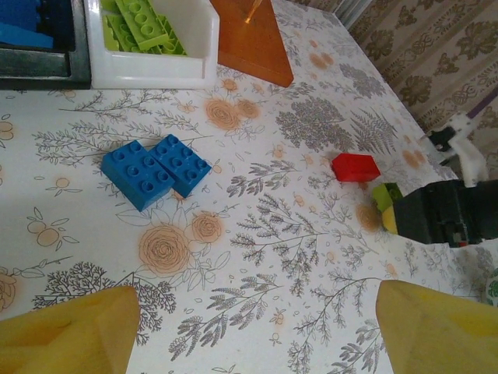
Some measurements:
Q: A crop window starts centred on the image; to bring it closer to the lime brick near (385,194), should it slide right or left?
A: right
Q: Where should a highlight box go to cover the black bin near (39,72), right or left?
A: left
